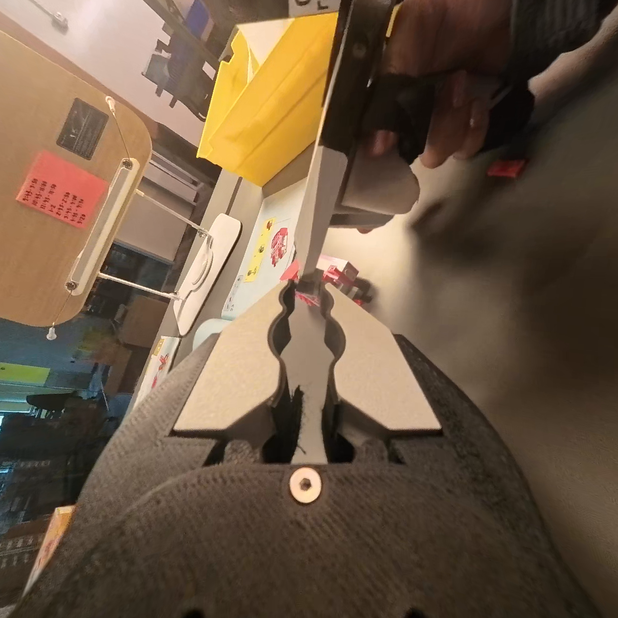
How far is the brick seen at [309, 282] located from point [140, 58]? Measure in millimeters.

5583 mm.

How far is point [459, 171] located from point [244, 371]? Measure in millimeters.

195 mm.

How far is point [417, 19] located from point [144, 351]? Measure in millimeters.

3173 mm.

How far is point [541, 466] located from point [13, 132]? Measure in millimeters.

608 mm.

